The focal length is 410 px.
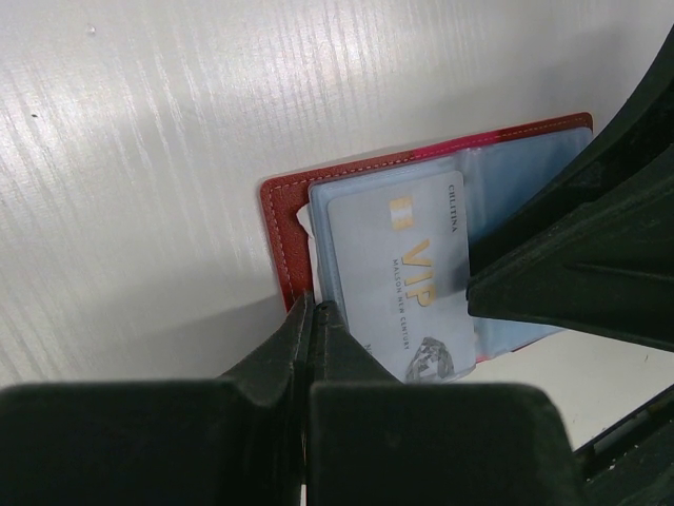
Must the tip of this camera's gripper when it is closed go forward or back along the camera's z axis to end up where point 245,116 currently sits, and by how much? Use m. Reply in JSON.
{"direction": "back", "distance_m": 0.018}

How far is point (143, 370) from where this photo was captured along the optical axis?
0.136m

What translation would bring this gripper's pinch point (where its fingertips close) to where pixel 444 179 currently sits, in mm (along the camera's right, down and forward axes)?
(46, -48, 6)

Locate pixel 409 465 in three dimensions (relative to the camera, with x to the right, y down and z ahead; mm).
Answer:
(5, 15, 30)

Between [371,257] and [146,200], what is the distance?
0.076 m

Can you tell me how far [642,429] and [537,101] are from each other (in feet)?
0.816

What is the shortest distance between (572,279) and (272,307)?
102 millimetres

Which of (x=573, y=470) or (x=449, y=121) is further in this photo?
(x=449, y=121)

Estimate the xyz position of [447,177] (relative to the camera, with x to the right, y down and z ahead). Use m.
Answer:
(0.041, -0.030, 0.156)

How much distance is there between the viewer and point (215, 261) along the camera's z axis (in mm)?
137

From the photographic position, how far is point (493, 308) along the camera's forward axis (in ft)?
0.482

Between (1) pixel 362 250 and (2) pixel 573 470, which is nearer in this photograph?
(2) pixel 573 470

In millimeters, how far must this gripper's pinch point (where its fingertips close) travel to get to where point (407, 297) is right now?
34

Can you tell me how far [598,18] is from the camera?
0.180 metres

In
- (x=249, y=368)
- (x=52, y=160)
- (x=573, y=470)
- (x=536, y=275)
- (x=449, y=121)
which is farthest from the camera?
(x=449, y=121)

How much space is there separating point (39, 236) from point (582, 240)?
0.161 metres

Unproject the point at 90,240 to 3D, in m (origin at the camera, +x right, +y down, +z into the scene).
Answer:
(-0.074, -0.005, 0.121)

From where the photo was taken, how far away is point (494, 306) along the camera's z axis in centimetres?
14.6

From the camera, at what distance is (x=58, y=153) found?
114 millimetres

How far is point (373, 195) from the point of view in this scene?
0.476 feet

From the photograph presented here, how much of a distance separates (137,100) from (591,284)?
151 mm

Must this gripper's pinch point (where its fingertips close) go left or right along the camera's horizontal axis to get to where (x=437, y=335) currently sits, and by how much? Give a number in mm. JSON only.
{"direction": "right", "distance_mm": 47}

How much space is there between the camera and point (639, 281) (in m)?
0.128

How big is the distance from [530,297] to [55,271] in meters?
0.151

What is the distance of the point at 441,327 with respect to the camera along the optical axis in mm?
169

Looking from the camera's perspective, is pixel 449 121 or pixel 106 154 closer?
pixel 106 154

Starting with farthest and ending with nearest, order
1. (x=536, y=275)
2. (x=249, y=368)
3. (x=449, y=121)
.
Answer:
(x=449, y=121) → (x=536, y=275) → (x=249, y=368)
